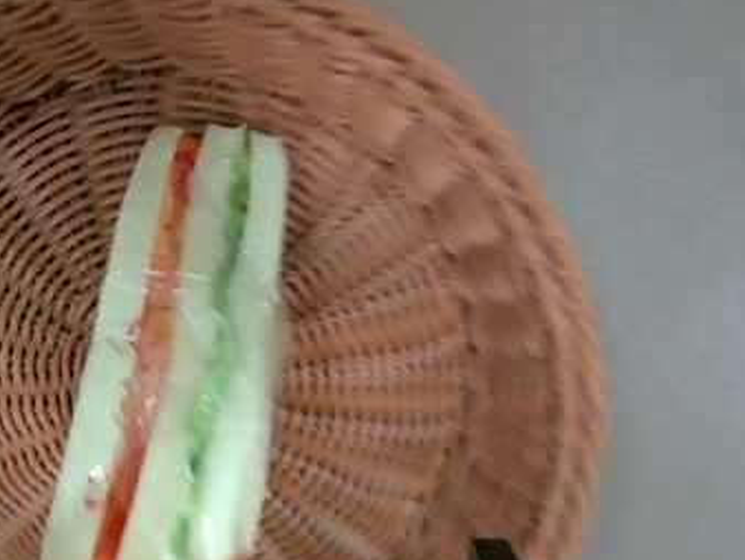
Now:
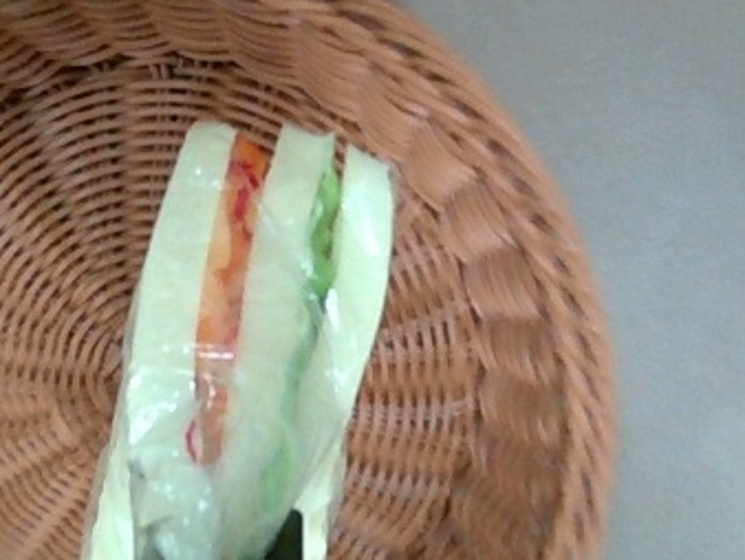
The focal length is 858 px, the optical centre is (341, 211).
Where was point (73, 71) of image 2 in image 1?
[23, 106]
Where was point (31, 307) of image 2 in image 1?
[30, 338]
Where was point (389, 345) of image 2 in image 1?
[371, 297]
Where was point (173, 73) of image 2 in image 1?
[116, 88]
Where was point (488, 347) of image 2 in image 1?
[465, 280]
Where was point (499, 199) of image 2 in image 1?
[441, 132]
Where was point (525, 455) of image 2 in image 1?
[520, 371]
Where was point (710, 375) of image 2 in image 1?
[681, 263]
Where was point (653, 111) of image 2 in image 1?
[572, 26]
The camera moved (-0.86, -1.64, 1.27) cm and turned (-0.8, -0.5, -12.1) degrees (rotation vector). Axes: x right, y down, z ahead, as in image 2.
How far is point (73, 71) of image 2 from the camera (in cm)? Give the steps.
Same point in image 1: (23, 106)
Lens distortion: small
With the camera's turn undone = (23, 106) rotated by (0.8, 0.5, 12.1) degrees = (61, 31)
Disparity in y = 31 - 71 = -40 px
Pixels from centre = 31 - 211 = -180 px
Depth = (focal length × move down - pixels from centre × move ahead) / disparity = (858 × (-1.64) - (-180) × 1.27) / (-40) = (-1407.12 - (-228.6)) / (-40) = -1178.52 / (-40) = 29.5 cm
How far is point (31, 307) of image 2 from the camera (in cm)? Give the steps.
Same point in image 1: (30, 338)
Lens distortion: small
With the camera's turn undone = (30, 338) rotated by (0.8, 0.5, 12.1) degrees = (20, 259)
Disparity in y = 259 - 307 = -48 px
Pixels from centre = 259 - 211 = 48 px
Depth = (focal length × move down - pixels from centre × move ahead) / disparity = (858 × (-1.64) - 48 × 1.27) / (-48) = (-1407.12 - 60.96) / (-48) = -1468.08 / (-48) = 30.6 cm
